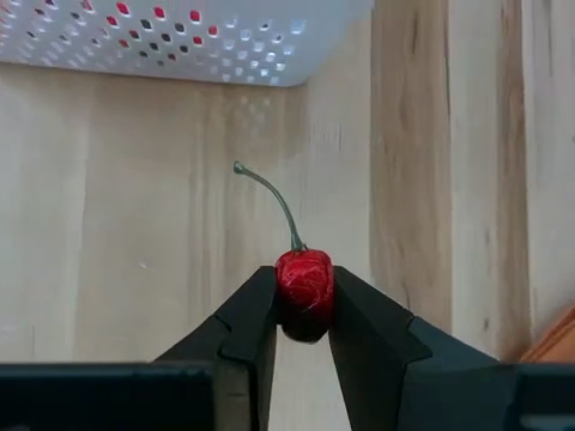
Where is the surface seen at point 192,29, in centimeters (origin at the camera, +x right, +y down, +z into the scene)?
(-3.2, -6.2, 12.8)

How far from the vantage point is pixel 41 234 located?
16.7 centimetres

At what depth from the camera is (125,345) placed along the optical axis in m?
0.168

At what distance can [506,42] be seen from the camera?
0.215 m

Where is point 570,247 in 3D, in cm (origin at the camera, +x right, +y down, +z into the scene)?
(15.0, 1.7, 21.0)

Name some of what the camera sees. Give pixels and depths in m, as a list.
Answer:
- small red cherry (303, 285): 0.092 m

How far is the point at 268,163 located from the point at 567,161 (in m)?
0.163

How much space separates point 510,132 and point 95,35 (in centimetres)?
20.2

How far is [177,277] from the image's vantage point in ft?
0.573

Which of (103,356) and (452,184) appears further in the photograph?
(452,184)

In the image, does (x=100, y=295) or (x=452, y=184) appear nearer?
(x=100, y=295)

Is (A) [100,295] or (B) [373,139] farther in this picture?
(B) [373,139]

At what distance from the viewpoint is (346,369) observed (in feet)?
0.275

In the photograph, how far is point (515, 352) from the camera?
0.199 m

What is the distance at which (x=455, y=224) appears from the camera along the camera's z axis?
0.656ft

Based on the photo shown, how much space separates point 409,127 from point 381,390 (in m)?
0.160

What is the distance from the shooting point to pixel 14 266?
0.164 metres

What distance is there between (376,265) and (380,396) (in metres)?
0.127
